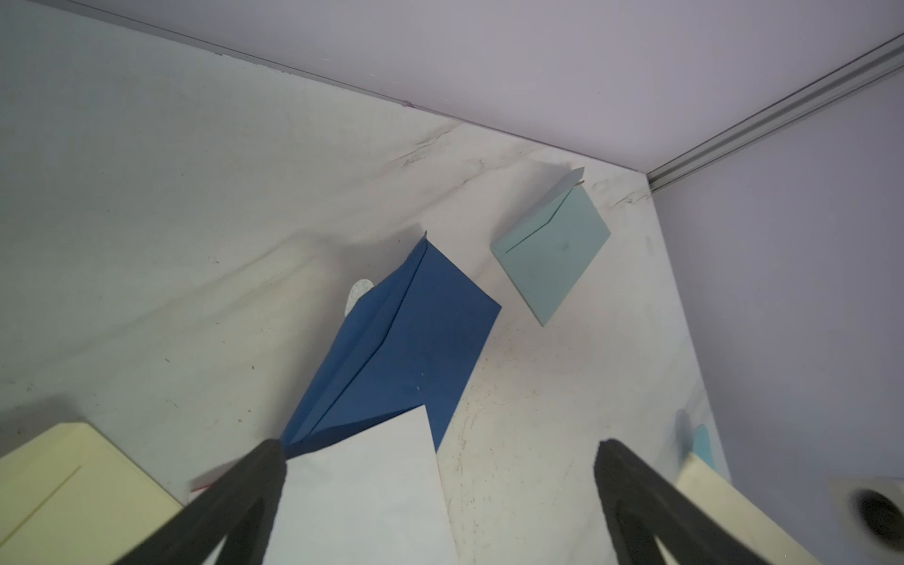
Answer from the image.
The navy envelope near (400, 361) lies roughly 195 mm from the fingertips.
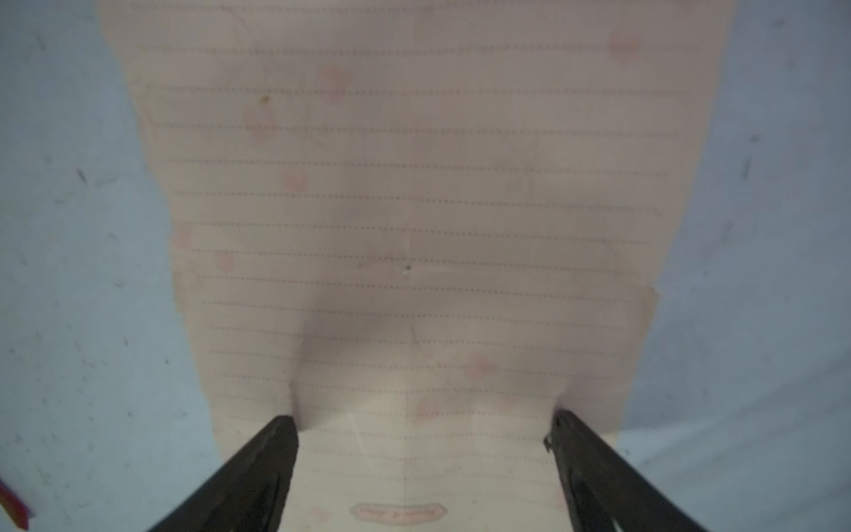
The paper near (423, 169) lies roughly 75 mm from the fingertips.
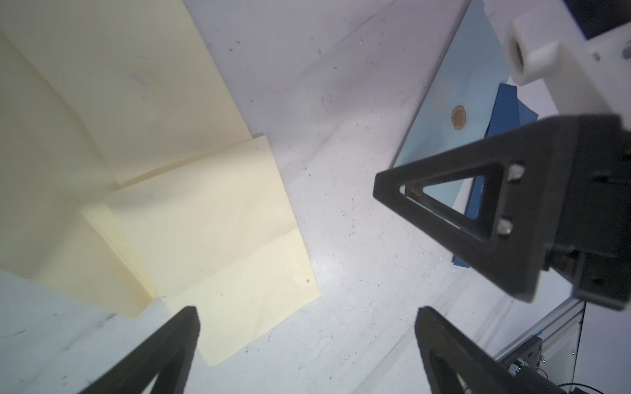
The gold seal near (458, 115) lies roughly 270 mm from the fingertips.
